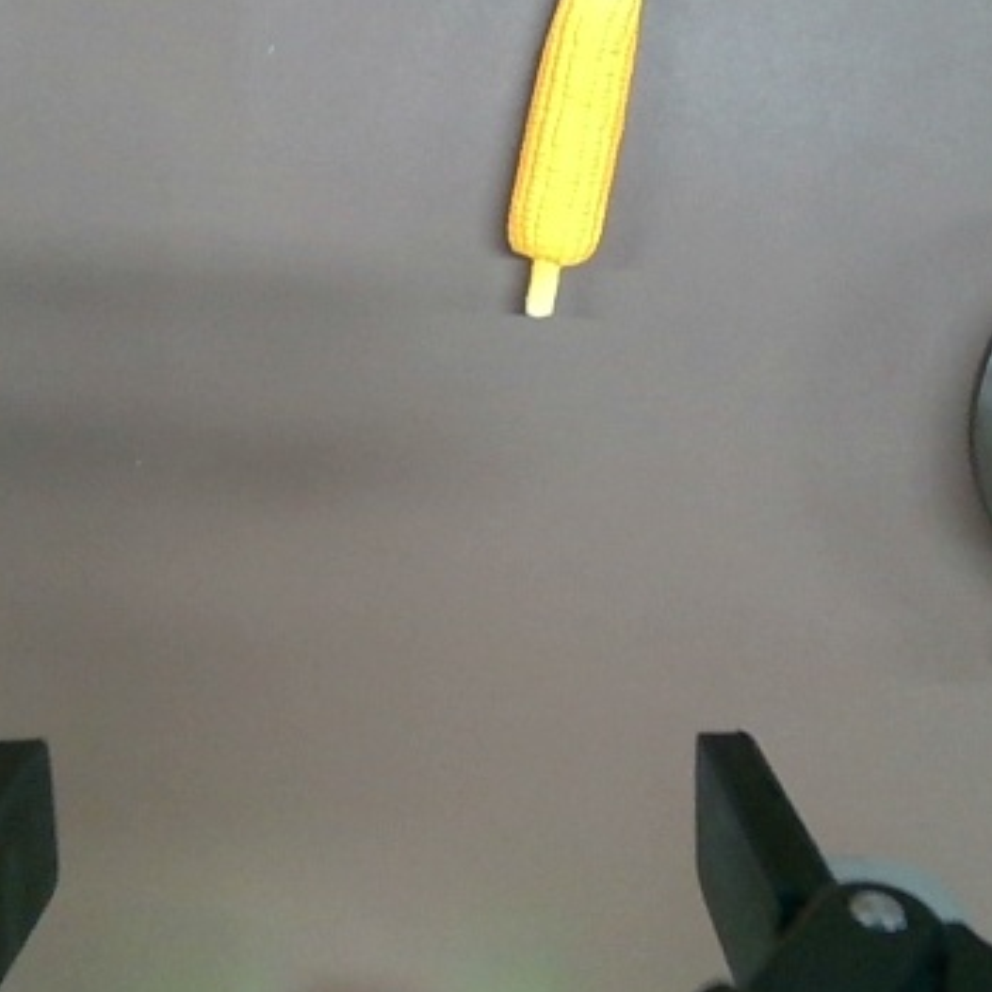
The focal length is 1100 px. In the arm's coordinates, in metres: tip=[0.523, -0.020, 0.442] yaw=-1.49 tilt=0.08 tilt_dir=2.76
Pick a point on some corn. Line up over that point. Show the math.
Corn: at (552, 219)
Going straight down, the gripper lands at: (450, 312)
Offset right in the image ~ 0.053 m
Offset up in the image ~ 0.053 m
Image right, in the arm's axes = (cos(yaw), sin(yaw)) = (cos(-1.49), sin(-1.49)) = (0.081, -0.997)
Image up, in the arm's axes = (-sin(yaw), cos(yaw)) = (0.997, 0.081)
Move = offset right * image right + offset up * image up = 0.053 * (0.081, -0.997) + 0.053 * (0.997, 0.081) = (0.057, -0.049) m
Target = tip + move = (0.523, -0.020) + (0.057, -0.049) = (0.580, -0.069) m
Distance to move = sqrt(0.057**2 + (-0.049)**2) = 0.075 m
Already lined up (within 0.02 m)? 0.075 >= 0.02, so no
